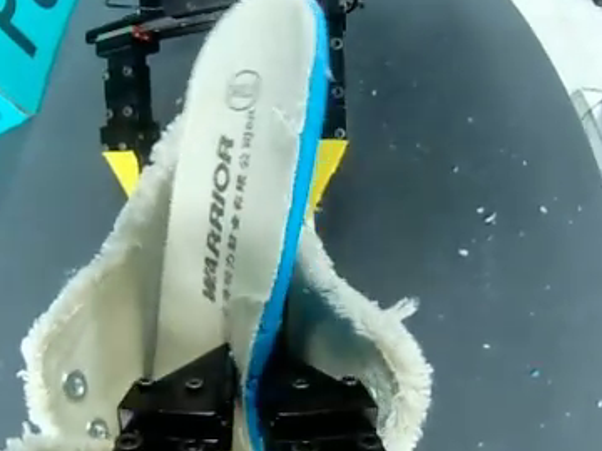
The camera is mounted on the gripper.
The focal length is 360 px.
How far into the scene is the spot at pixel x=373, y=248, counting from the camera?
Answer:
Looks like 6.8 in.
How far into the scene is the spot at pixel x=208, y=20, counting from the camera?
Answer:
Looks like 5.2 in.
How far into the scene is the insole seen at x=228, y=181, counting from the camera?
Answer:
Looks like 3.8 in.
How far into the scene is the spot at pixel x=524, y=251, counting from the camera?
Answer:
Looks like 6.5 in.
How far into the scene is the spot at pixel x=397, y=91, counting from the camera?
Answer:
Looks like 7.6 in.
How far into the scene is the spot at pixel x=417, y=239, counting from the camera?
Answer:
Looks like 6.8 in.
